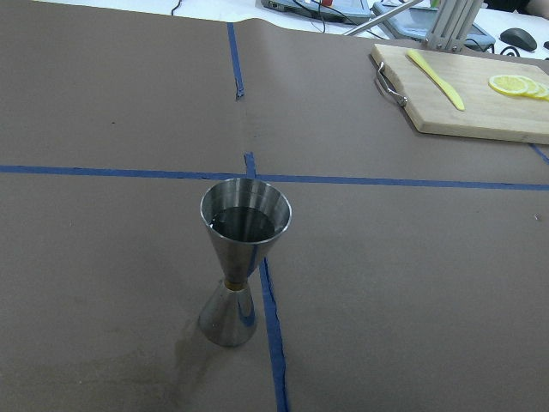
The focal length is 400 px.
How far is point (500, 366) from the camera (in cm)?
29.8
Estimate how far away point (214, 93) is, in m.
0.508
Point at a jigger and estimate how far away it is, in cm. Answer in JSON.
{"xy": [244, 212], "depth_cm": 22.8}
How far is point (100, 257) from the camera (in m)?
0.309
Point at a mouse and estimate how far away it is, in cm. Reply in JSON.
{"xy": [515, 36], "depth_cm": 116.3}
